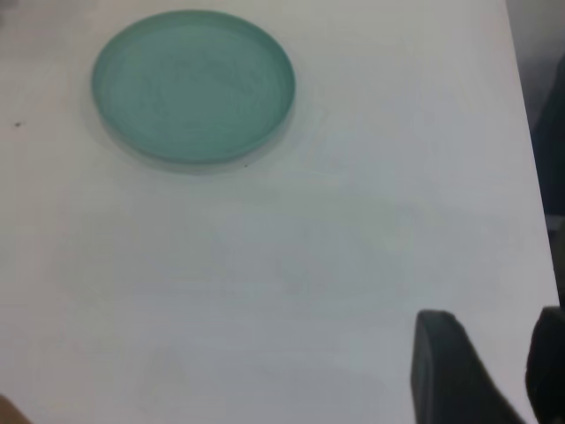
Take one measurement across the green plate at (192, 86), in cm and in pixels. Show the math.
Real size ≈ 20.5 cm
Opposite edges: (93, 86), (294, 86)
Apparent size = 294 − 93 = 201 px
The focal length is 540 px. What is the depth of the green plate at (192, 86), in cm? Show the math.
Depth = focal length × real size / apparent size = 540 × 20.5 / 201 = 55.1 cm
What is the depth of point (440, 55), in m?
0.626
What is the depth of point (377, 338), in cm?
44.6
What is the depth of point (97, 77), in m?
0.553
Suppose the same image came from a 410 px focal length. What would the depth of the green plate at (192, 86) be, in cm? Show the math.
Depth = focal length × real size / apparent size = 410 × 20.5 / 201 = 41.8 cm
